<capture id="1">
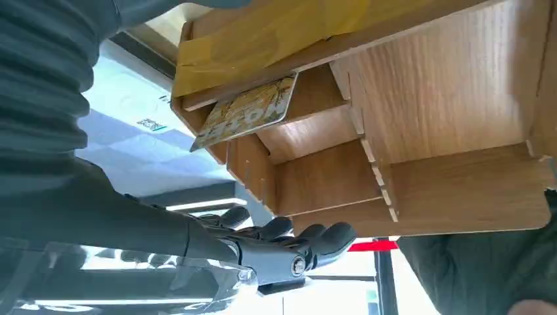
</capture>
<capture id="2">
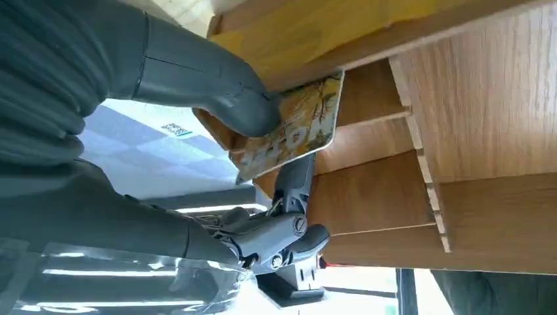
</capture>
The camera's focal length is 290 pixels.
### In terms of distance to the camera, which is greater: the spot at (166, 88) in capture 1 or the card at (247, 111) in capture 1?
spot at (166, 88) in capture 1

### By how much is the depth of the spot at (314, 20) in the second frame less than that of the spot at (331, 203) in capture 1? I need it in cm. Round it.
10

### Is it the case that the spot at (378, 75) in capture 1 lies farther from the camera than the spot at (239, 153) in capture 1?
no

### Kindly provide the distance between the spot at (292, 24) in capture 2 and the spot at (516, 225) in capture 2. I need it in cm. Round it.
18

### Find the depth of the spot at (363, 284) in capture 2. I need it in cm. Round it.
325

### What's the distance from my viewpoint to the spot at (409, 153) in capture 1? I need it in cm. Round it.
23

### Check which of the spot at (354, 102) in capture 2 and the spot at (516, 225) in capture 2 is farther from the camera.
spot at (516, 225) in capture 2

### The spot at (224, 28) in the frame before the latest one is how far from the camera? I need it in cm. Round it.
17

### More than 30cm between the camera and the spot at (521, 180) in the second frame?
no

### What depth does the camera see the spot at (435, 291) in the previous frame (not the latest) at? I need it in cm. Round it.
76

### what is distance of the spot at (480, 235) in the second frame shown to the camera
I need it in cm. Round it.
18

